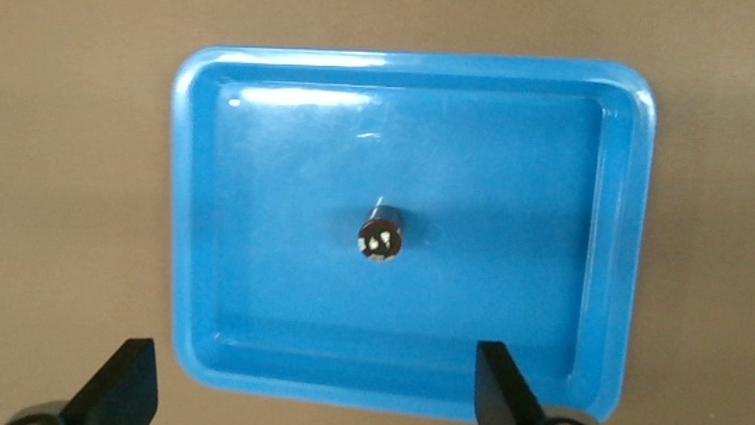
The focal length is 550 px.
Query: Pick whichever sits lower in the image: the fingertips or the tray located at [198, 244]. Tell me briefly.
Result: The fingertips are lower in the image.
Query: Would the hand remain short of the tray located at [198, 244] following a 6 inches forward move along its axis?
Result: Yes.
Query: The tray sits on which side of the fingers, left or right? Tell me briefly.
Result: Going by the photo, left.
